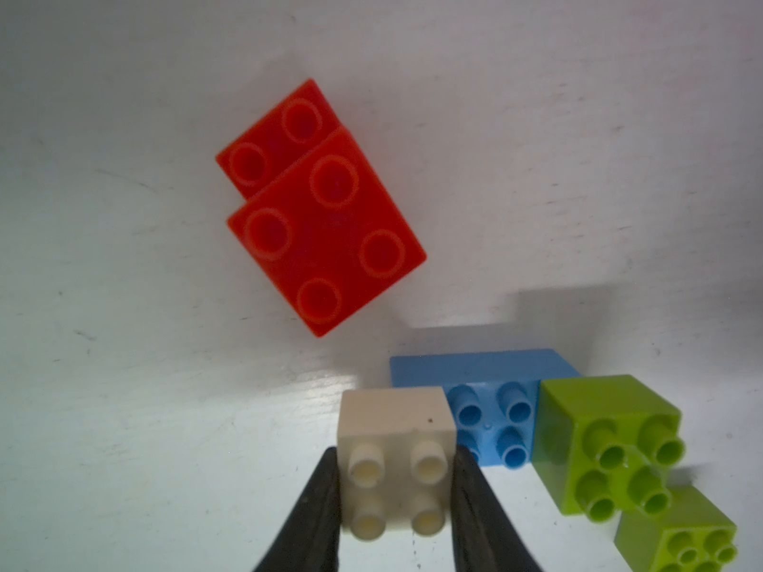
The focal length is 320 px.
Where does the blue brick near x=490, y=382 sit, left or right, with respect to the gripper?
Right
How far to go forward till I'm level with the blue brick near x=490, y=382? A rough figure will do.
About 1 cm
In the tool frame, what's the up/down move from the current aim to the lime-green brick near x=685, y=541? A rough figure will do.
Down 4 cm
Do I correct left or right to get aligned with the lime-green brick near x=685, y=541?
Right
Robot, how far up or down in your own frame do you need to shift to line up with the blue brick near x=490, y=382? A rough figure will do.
Up 2 cm
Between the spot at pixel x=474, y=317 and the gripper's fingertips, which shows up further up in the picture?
The spot at pixel x=474, y=317
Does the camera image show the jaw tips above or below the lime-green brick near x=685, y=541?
Above
